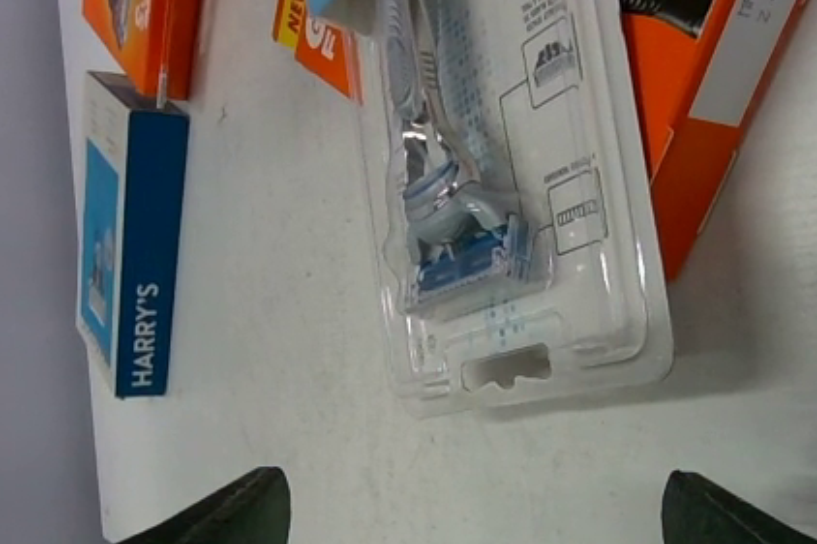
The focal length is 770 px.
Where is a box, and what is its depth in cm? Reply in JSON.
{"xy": [134, 138], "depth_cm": 43.2}
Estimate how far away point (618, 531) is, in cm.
19.9
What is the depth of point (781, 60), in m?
0.154
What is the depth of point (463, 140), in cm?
19.3
